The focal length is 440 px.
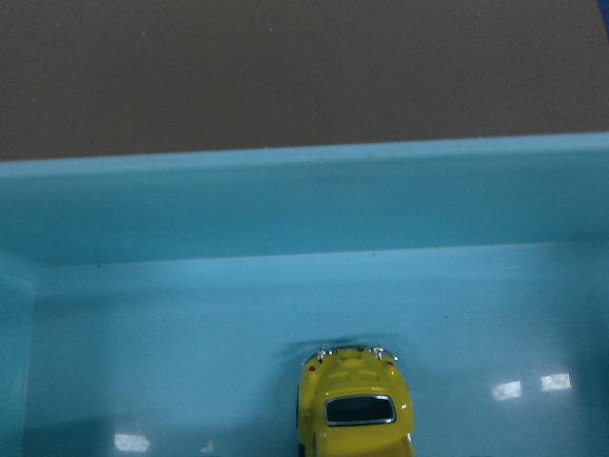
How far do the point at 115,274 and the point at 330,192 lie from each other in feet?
0.420

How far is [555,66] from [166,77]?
0.223m

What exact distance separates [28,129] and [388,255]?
210 mm

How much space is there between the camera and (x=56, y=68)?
253 millimetres

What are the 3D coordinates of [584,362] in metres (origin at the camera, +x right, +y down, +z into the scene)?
(0.135, 0.066, 0.212)

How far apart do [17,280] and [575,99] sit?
310 mm

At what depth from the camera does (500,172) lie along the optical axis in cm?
15.4

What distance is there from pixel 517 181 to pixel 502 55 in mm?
128

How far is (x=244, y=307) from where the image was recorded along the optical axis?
219mm

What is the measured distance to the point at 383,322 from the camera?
21.6cm

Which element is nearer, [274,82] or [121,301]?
[121,301]

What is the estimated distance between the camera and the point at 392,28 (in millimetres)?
258

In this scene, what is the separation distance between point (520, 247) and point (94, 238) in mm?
207

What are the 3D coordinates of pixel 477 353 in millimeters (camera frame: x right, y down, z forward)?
(83, 61, 212)

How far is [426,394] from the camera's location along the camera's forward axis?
0.208 metres

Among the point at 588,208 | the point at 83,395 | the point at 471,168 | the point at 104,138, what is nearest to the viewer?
the point at 471,168

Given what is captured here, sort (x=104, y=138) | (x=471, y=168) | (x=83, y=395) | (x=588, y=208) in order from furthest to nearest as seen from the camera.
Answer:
(x=104, y=138)
(x=83, y=395)
(x=588, y=208)
(x=471, y=168)

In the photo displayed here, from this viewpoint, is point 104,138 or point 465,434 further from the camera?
point 104,138

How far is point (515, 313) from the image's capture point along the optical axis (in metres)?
0.217

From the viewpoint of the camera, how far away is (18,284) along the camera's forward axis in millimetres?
215

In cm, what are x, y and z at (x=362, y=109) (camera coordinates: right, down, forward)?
(3.2, -6.6, 24.6)

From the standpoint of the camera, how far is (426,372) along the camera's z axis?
21.0 cm

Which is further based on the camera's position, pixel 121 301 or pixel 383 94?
pixel 383 94
